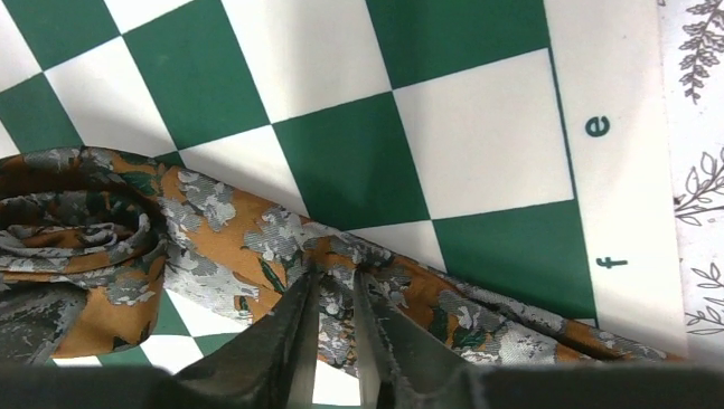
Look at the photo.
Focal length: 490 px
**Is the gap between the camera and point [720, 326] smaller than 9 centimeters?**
no

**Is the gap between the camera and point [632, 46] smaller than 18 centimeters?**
yes

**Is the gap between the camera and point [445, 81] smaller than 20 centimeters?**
yes

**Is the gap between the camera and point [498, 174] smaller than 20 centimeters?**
yes

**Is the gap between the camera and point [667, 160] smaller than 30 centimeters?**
yes

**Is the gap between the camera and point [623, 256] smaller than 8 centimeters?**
no

